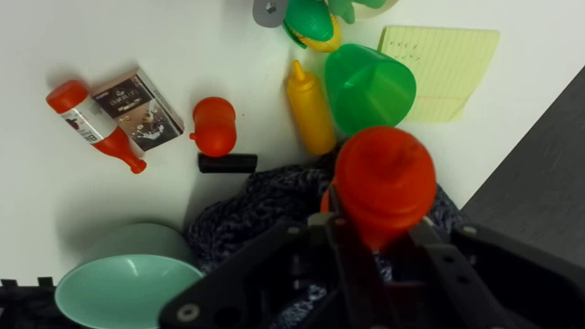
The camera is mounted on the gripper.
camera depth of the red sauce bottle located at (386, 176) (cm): 12.1
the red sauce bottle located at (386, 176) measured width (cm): 3.8
